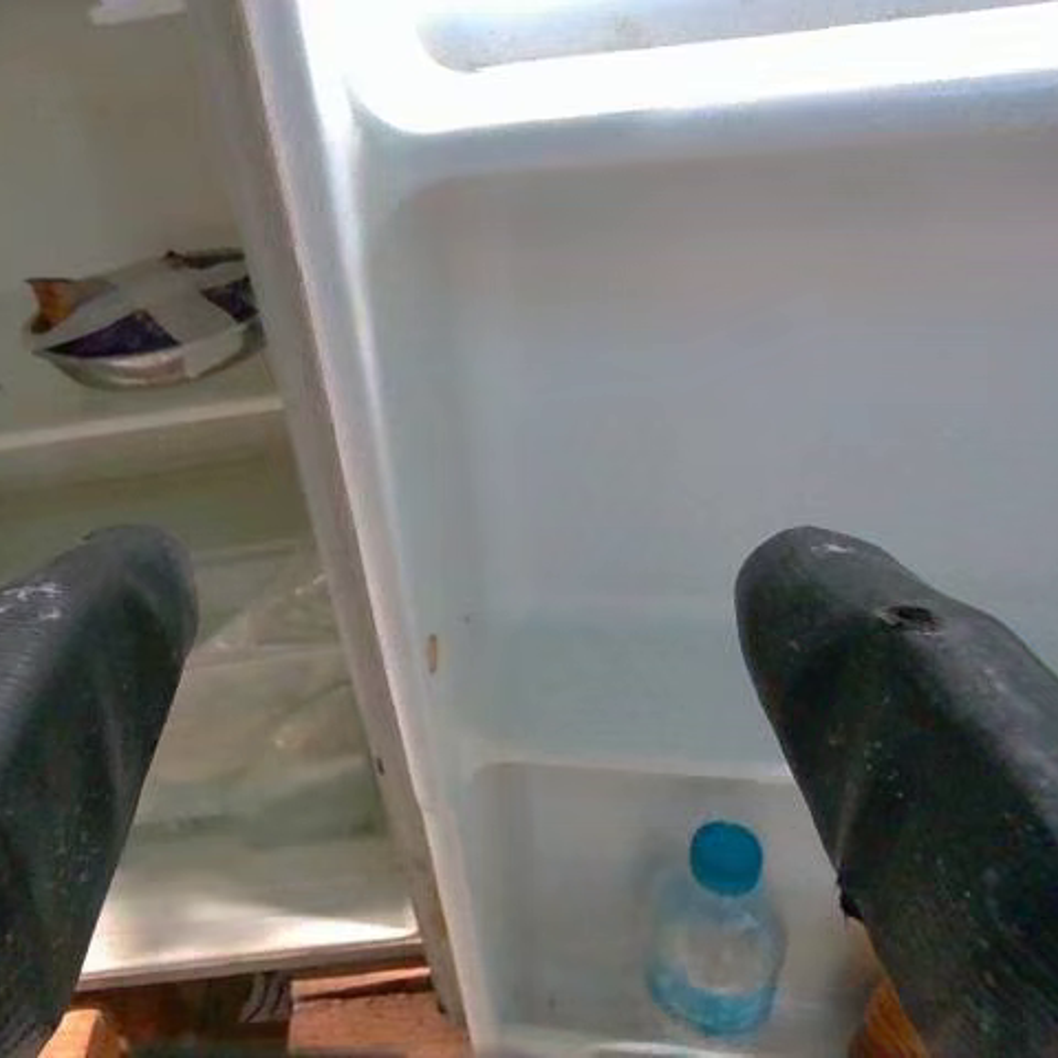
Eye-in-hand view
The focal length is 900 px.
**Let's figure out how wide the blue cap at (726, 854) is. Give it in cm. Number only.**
3.1

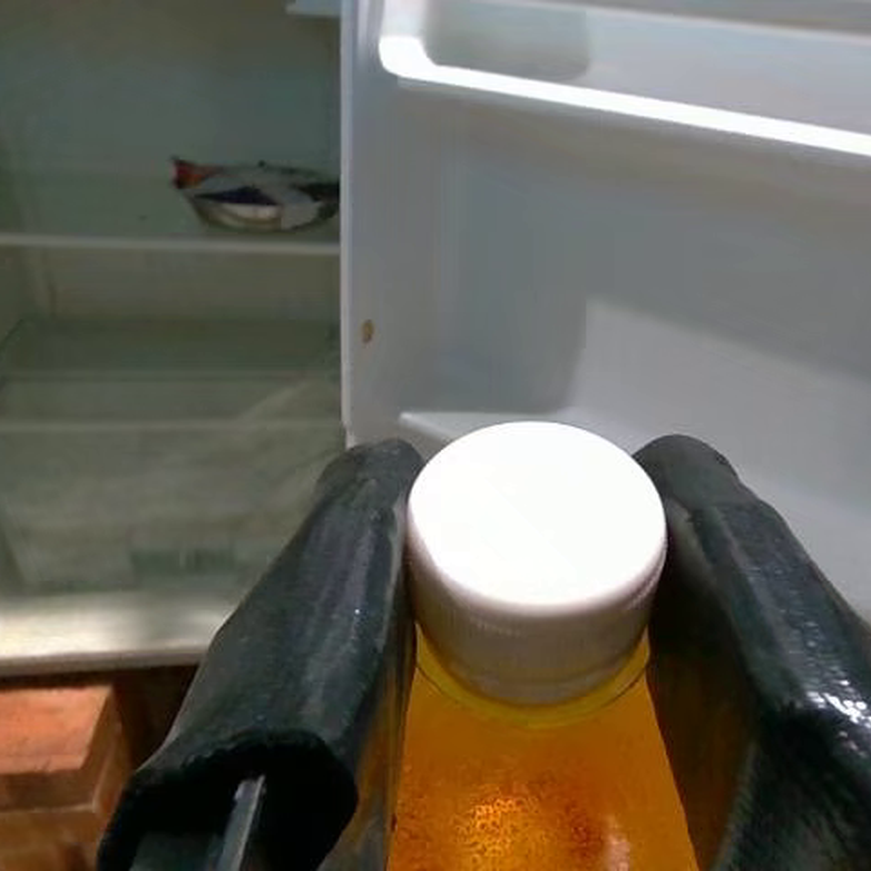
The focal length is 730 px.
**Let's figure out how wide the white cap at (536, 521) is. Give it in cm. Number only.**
2.6

